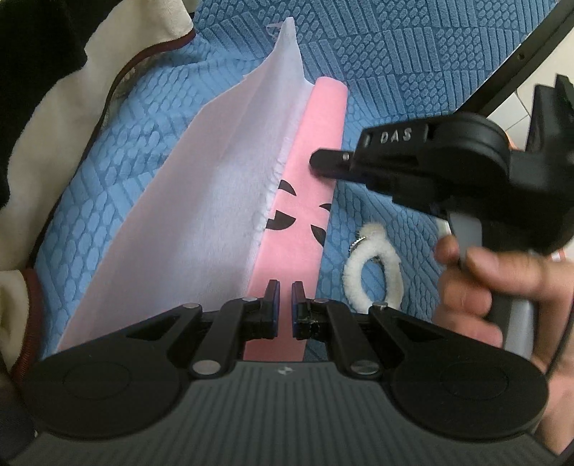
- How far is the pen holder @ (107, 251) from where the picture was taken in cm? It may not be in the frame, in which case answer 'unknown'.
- unknown
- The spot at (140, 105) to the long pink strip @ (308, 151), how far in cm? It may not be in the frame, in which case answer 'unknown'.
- 14.7cm
